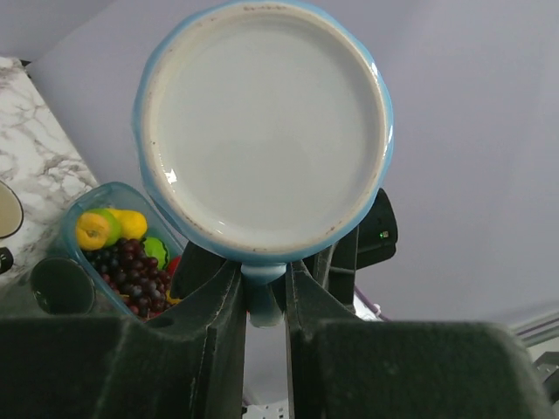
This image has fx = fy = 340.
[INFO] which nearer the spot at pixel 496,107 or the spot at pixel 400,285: spot at pixel 496,107
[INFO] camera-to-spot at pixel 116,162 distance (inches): 30.2
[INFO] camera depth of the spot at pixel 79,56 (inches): 28.1
